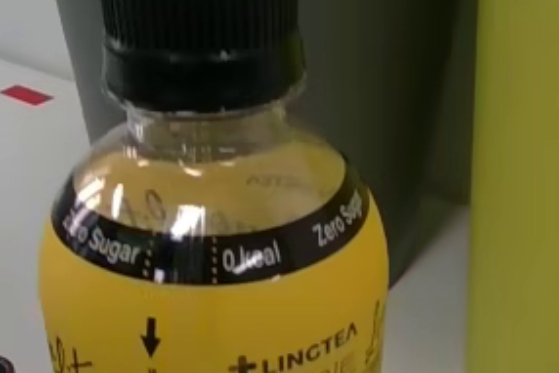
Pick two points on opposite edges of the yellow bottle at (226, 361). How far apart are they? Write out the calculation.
Physical size ≈ 5.7 cm
Endpoints: (51, 361), (380, 361)
Size in pixels = 380 - 51 = 329 px
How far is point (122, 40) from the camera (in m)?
0.110
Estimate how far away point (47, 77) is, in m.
0.625
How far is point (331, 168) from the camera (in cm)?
12.8
